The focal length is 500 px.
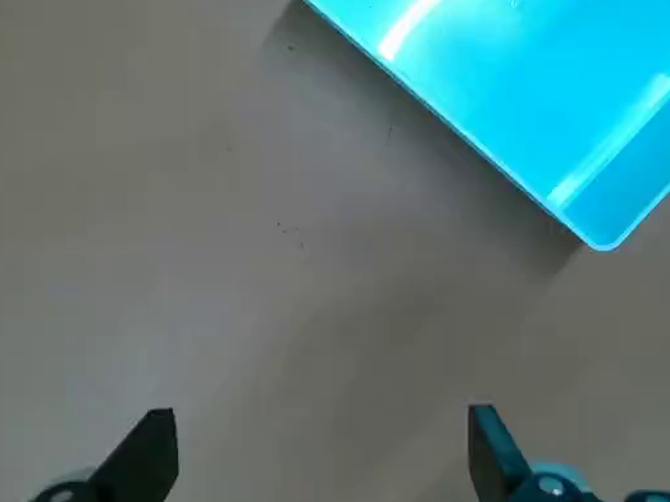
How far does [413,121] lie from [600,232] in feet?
0.586

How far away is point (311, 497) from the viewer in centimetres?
51.8

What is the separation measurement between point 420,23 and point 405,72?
42 millimetres

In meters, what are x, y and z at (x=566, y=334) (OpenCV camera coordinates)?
(0.216, 0.078, 0.455)

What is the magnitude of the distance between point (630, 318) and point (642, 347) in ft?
0.102

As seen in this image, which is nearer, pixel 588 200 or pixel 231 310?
pixel 588 200

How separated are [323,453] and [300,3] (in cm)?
42.9

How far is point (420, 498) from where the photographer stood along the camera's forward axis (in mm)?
505

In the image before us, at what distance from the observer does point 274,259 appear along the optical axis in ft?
1.546

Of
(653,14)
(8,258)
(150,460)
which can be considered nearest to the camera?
(150,460)

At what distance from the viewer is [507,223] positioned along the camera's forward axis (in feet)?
1.445

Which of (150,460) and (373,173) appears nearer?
(150,460)

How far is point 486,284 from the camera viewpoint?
0.454 metres

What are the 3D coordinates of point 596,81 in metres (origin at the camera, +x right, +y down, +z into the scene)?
(0.223, -0.145, 0.409)

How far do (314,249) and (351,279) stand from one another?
0.045 m

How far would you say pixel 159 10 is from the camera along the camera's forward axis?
0.437 m

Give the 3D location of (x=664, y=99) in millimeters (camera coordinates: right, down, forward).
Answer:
(281, -130, 406)

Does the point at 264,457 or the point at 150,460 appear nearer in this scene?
the point at 150,460

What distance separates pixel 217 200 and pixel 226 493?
1.010ft

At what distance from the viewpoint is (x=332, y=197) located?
1.487 feet

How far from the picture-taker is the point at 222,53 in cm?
43.8

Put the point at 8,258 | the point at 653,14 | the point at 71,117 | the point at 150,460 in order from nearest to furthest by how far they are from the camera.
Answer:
the point at 150,460
the point at 653,14
the point at 71,117
the point at 8,258

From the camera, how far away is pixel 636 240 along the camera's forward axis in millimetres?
431
